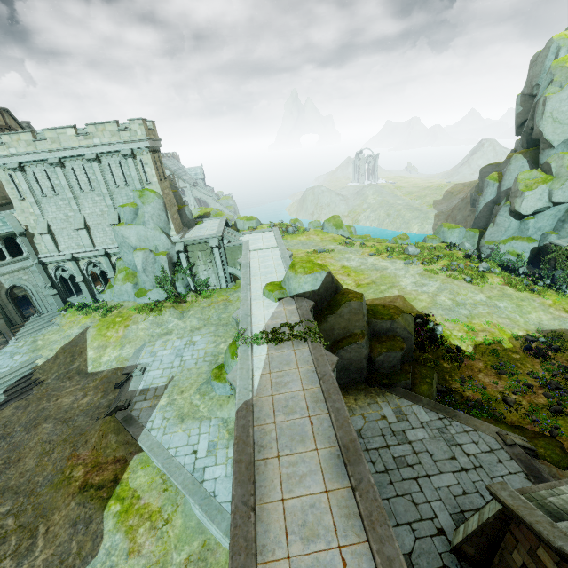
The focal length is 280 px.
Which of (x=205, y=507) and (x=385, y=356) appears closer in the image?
(x=205, y=507)

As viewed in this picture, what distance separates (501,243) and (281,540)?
36.0 m

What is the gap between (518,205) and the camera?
2923 centimetres

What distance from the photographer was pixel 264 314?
1736cm

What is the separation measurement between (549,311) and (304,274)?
21.8m

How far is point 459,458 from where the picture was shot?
13.3 metres

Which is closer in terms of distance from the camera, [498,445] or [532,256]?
[498,445]

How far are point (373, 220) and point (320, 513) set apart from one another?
70.1 meters

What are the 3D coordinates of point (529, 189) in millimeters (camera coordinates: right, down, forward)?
(24599, -9475, 28469)

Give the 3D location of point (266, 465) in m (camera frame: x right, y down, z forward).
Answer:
(-0.56, 5.90, 9.23)

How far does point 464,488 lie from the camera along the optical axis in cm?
1220

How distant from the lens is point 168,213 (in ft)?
92.4

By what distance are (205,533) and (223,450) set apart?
331 centimetres

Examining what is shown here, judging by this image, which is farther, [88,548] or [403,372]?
[403,372]

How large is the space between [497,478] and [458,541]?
390cm

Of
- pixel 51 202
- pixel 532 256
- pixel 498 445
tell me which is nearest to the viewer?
pixel 498 445

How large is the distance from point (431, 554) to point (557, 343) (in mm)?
18103

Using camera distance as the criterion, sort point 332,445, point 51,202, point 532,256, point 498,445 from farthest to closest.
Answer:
point 532,256, point 51,202, point 498,445, point 332,445

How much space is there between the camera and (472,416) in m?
16.1

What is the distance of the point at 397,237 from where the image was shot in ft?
129

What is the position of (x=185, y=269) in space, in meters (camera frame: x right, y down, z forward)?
(-10.43, -1.54, 29.92)

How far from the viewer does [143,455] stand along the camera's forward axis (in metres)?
16.0

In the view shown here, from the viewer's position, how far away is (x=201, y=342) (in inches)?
930
